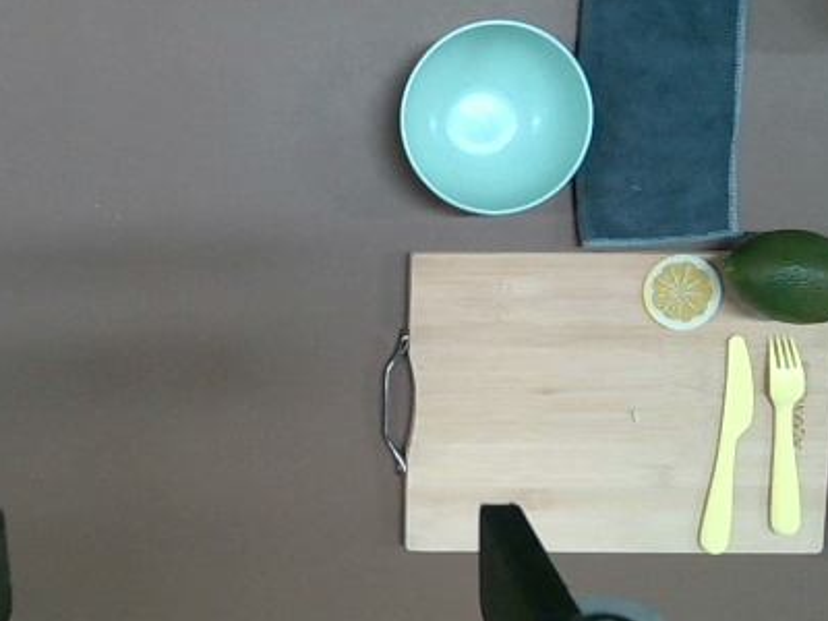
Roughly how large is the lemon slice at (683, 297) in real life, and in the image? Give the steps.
Actual size ≈ 5.7 cm
Opposite edges: (683, 255), (683, 330)
Apparent size = 330 - 255 = 75 px
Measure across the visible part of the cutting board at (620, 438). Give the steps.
Actual size ≈ 23.6 cm
Opposite edges: (619, 552), (623, 254)
Apparent size = √((623 - 619)² + (552 - 254)²) = 298 px
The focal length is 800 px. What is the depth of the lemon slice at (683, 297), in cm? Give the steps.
Depth = focal length × actual size / apparent size = 800 × 5.7 / 75 = 60.8 cm
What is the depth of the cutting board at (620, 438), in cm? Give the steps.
Depth = focal length × actual size / apparent size = 800 × 23.6 / 298 = 63.4 cm
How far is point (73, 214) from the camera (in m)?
0.614
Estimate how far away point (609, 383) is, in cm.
61.1
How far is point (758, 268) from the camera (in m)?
0.553
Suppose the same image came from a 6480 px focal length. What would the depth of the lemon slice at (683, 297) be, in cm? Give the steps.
Depth = focal length × actual size / apparent size = 6480 × 5.7 / 75 = 492.5 cm
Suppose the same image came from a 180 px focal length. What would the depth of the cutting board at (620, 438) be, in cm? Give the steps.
Depth = focal length × actual size / apparent size = 180 × 23.6 / 298 = 14.3 cm
